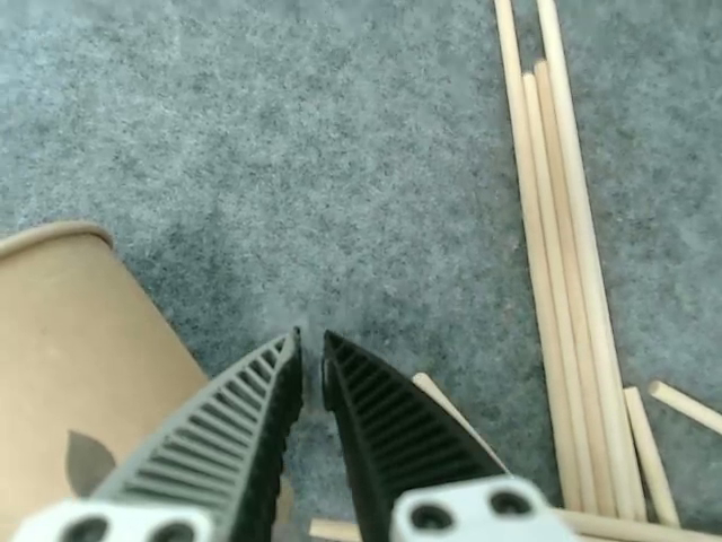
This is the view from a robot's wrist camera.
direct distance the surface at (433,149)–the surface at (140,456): 13.7 centimetres
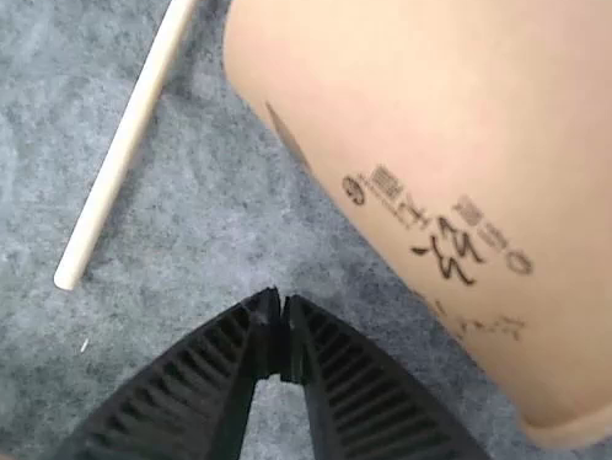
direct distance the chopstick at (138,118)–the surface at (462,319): 9.4 centimetres
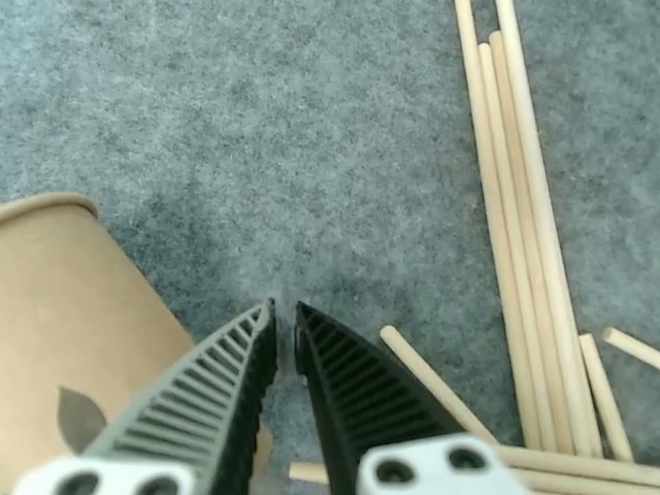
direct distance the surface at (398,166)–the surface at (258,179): 5.2 centimetres
